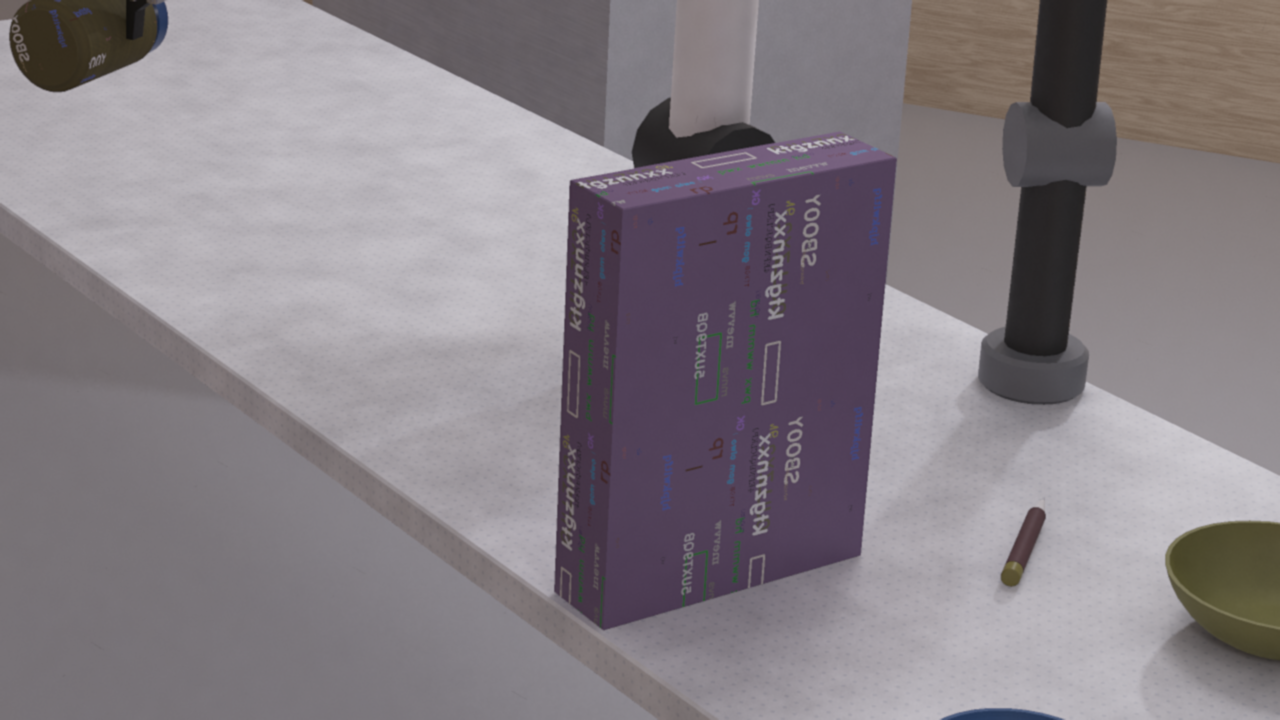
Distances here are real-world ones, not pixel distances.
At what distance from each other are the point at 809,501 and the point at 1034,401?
0.351 metres

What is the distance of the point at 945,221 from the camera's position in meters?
4.216

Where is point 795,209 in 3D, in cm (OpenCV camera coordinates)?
(9.7, -9.4, 160.7)

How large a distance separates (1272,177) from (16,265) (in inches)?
84.09

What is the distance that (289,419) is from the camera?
75.76 inches

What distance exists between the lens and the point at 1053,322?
198.8 cm

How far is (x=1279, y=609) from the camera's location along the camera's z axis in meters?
1.703

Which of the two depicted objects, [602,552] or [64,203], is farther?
[64,203]

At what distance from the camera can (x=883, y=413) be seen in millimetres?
1971

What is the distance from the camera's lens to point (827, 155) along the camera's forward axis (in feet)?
5.370

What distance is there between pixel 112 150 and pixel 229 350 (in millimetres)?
492

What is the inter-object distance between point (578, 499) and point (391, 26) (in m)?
2.024

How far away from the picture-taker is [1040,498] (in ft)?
6.064

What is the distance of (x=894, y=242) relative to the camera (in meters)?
4.116

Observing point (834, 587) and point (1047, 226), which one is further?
point (1047, 226)

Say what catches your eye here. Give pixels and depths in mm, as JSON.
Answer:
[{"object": "marker", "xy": [1024, 545], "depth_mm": 1751}]

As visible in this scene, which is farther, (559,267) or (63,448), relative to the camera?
(63,448)

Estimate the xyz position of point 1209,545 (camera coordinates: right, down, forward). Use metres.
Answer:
(0.379, 0.123, 1.721)
